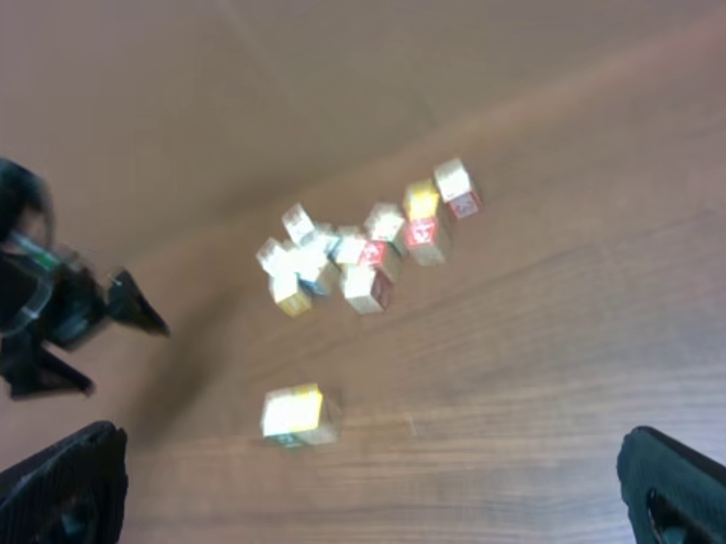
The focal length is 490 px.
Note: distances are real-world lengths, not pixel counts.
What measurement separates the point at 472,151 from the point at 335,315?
0.783 feet

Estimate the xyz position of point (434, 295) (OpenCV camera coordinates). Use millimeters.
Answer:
(66, 21, 447)

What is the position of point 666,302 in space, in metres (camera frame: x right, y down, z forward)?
(0.207, 0.021, 0.324)

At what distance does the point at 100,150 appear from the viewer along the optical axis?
2.424ft

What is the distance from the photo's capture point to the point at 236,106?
63.8cm

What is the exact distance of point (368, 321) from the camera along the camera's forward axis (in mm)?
475

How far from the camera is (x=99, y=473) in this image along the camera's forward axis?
8.3 cm

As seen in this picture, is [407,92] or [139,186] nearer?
[407,92]

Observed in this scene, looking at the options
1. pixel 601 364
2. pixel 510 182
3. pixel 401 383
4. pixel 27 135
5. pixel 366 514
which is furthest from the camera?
pixel 27 135

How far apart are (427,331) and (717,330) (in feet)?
0.696

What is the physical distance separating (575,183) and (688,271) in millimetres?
137

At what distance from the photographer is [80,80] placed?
64.7 centimetres

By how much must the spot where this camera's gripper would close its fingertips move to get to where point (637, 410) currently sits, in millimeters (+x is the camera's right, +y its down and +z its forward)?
(166, 51, 200)

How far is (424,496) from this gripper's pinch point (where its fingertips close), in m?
0.276

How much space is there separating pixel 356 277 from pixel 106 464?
393mm

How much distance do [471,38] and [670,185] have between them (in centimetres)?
26.9

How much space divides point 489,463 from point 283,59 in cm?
48.7

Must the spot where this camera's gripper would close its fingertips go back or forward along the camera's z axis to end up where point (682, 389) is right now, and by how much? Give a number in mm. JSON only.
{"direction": "forward", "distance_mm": 192}

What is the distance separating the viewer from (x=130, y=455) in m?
0.560

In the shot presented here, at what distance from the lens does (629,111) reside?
1.476ft

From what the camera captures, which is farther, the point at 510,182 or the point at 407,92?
the point at 407,92

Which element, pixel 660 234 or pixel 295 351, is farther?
pixel 295 351

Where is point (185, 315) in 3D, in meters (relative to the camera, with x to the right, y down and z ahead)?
(-0.243, 0.059, 0.686)

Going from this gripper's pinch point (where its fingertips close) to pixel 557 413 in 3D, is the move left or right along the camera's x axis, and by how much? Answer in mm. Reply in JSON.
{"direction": "right", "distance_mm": 126}

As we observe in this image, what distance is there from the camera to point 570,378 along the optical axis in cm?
33.0

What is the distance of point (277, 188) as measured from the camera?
740 mm

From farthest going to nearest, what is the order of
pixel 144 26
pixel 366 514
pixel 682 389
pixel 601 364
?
pixel 144 26, pixel 366 514, pixel 601 364, pixel 682 389
